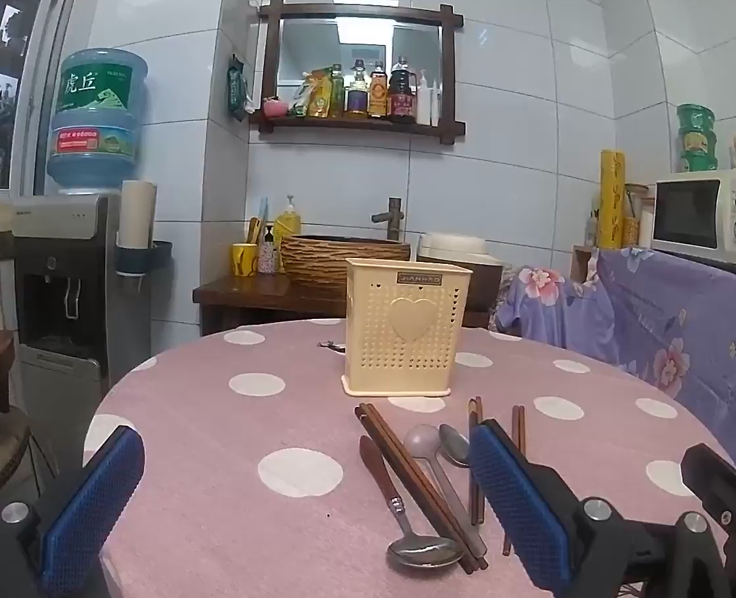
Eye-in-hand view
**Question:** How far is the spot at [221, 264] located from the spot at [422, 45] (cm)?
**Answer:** The distance is about 110 centimetres.

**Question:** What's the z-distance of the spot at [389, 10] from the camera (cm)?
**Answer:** It's about 124 centimetres away.

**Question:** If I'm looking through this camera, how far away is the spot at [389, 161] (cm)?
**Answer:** Roughly 140 centimetres from the viewpoint.

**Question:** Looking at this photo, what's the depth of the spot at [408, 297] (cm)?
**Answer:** It's 45 centimetres away.

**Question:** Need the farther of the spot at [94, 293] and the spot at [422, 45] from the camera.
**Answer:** The spot at [422, 45] sits farther back.

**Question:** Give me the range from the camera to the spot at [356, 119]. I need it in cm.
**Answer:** It's 129 centimetres away.

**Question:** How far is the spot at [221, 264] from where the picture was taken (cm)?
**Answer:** 122 centimetres or so.

